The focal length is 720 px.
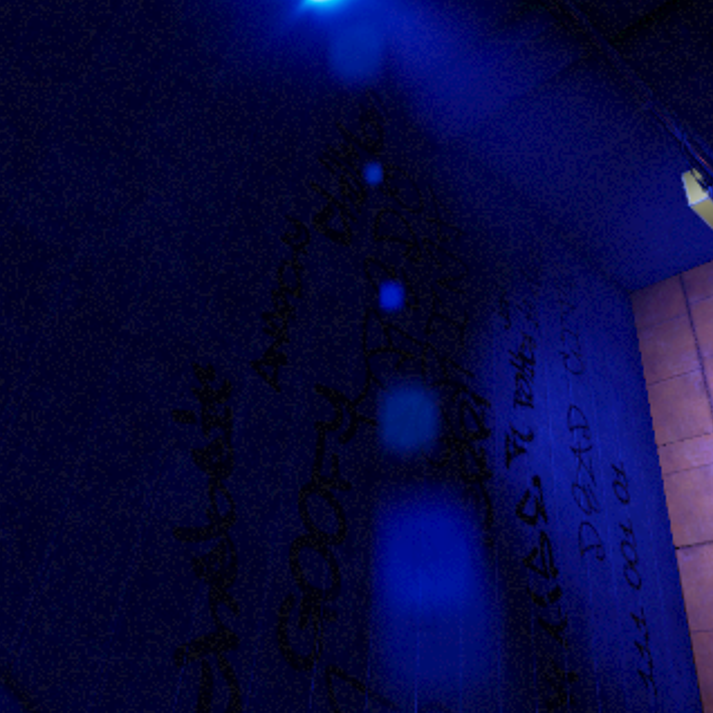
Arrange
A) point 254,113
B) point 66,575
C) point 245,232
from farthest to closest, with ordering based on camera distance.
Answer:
point 254,113 > point 245,232 > point 66,575

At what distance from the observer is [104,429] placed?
11.6 feet

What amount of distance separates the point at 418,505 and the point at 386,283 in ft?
5.17

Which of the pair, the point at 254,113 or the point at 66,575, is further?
the point at 254,113

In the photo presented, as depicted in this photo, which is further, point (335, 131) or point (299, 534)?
point (335, 131)

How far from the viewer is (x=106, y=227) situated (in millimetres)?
3833

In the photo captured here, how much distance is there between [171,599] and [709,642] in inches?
202

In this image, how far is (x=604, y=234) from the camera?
769cm

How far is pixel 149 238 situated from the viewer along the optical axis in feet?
13.1

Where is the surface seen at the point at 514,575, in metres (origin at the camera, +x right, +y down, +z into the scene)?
(1.11, 1.46, 5.34)

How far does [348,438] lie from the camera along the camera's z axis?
182 inches

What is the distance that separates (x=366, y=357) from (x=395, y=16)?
3.27 m

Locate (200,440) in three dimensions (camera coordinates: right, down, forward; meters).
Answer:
(-0.80, 0.40, 3.88)

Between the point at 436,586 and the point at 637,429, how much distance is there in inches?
144

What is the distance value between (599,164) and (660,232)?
129 cm

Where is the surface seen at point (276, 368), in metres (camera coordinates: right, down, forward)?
(-0.47, 0.04, 4.38)

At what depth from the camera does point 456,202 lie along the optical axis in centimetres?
644

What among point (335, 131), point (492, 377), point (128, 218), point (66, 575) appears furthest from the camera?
point (492, 377)

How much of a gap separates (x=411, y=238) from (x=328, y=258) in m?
1.05

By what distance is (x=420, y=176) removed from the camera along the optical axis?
6164 millimetres

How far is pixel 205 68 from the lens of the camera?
470 cm

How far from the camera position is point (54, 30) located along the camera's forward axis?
12.9 ft

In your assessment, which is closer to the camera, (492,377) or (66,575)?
(66,575)
